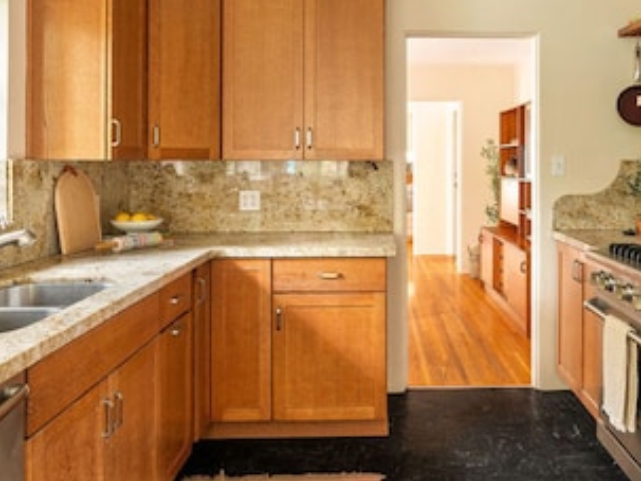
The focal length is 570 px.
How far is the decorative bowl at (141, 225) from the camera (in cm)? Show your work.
Edge pixels: (111, 225), (164, 224)
Real size: about 25.7 cm
Apparent size = sqrt((164 - 111)^2 + (225 - 224)^2) = 53 px
Distance = focal length * real size / apparent size = 570 * 25.7 / 53 = 276.4 cm
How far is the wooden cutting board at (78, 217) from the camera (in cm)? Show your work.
Edge pixels: (72, 166), (79, 254)
Real size: about 39.0 cm
Apparent size = sqrt((79 - 72)^2 + (254 - 166)^2) = 88 px
Distance = focal length * real size / apparent size = 570 * 39.0 / 88 = 252.6 cm
